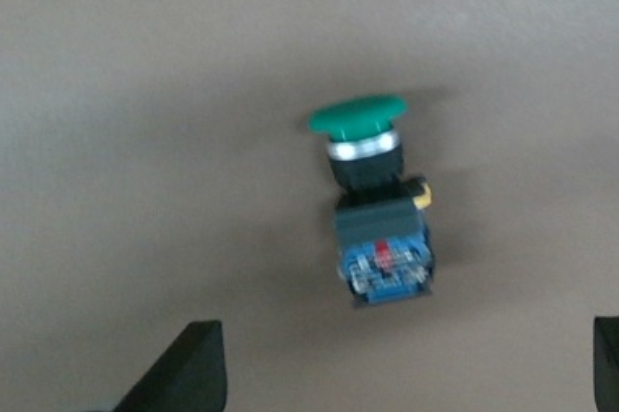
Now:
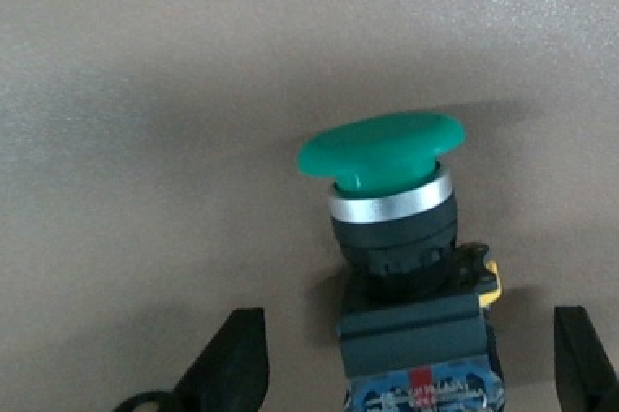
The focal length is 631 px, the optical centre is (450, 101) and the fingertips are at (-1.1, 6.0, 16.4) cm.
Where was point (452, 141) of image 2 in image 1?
[399, 112]
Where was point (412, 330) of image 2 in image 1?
[376, 220]
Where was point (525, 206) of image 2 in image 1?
[450, 153]
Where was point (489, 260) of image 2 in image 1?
[423, 182]
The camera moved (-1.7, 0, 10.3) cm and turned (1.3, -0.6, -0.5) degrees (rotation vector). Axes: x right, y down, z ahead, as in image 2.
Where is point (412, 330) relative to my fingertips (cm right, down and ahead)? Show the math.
In image 1: (376, 220)
Lens distortion: small
With the camera's turn undone = (376, 220) rotated by (-1.3, 0.6, 0.5) degrees = (381, 234)
Parallax in y = 234 - 330 = -96 px
Pixels from centre = 234 - 101 = 133 px
Depth = (focal length * move down - pixels from centre * move ahead) / parallax = (631 * 0 - 133 * 10.3) / (-96) = (0 - 1369.9) / (-96) = -1369.9 / (-96) = 14.3 cm
Right of the camera = (x - centre x) * depth / focal length = (412 - 450) * 14.3 / 631 = -0.9 cm
Down from the camera = (y - centre y) * depth / focal length = (330 - 101) * 14.3 / 631 = 5.2 cm
Offset = (right, down, depth) - fingertips = (-0.9, 5.2, 14.3) - (-1.1, 6.0, 16.4) = (0.2, -0.8, -2.1) cm
Between the fingers? yes
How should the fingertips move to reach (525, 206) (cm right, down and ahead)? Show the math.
In image 1: (450, 153)
Lens distortion: small
With the camera's turn undone = (450, 153) rotated by (-1.3, 0.6, 0.5) degrees = (456, 167)
Parallax in x = 456 - 525 = -69 px
Pixels from centre = 456 - 450 = 6 px
Depth = (focal length * move right - pixels from centre * move ahead) / parallax = (631 * (-1.7) - 6 * 10.3) / (-69) = (-1072.7 - 61.8) / (-69) = -1134.5 / (-69) = 16.4 cm
Right of the camera = (x - centre x) * depth / focal length = (525 - 450) * 16.4 / 631 = 1.9 cm
Down from the camera = (y - centre y) * depth / focal length = (206 - 101) * 16.4 / 631 = 2.7 cm
Offset = (right, down, depth) - fingertips = (1.9, 2.7, 16.4) - (-1.1, 6.0, 16.4) = (3.0, -3.3, 0.0) cm
Between the fingers? no
